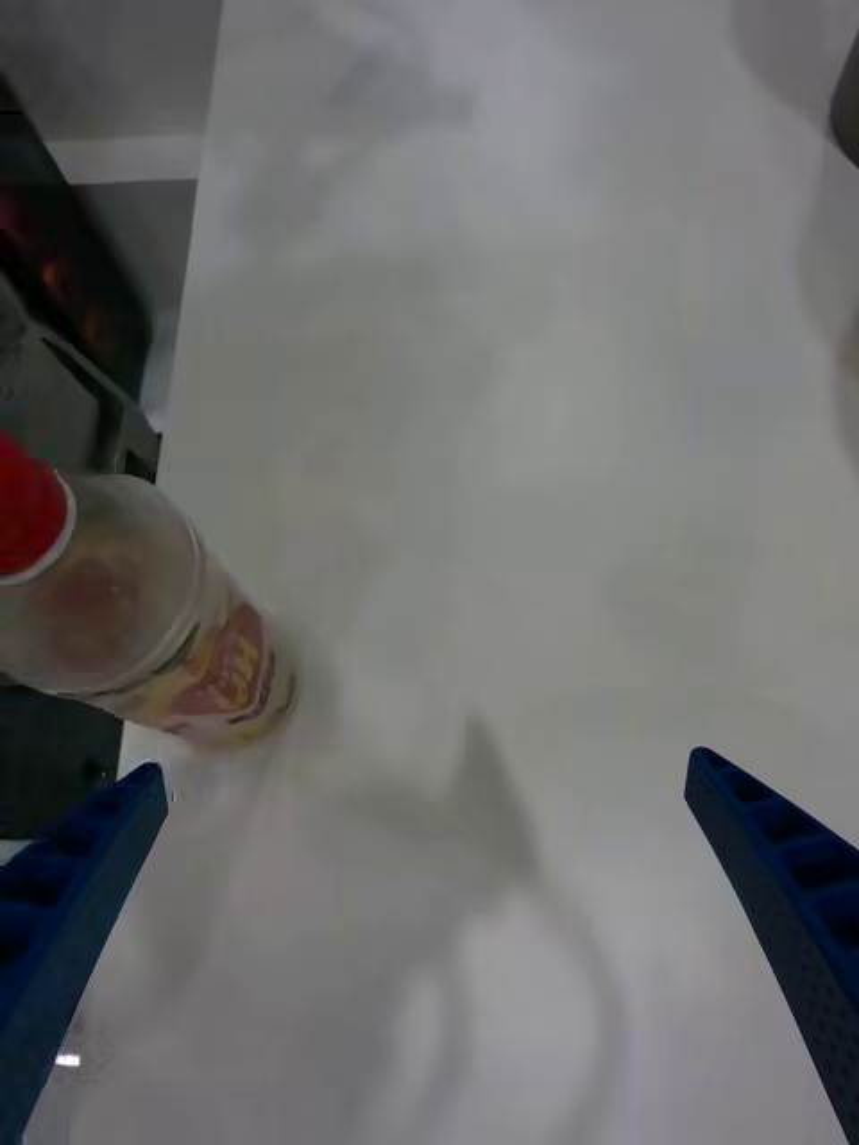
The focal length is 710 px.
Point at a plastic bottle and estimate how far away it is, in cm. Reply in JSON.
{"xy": [135, 627], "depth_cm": 19.0}
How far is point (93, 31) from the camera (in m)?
1.01
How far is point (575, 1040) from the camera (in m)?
0.28
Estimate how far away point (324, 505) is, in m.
0.37
